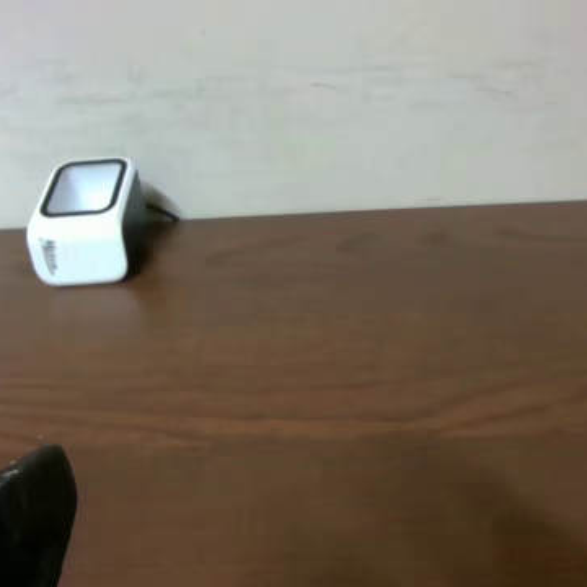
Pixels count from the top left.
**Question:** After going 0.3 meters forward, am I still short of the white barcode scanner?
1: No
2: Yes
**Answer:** 2

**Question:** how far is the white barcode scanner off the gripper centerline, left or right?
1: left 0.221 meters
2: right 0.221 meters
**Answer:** 1

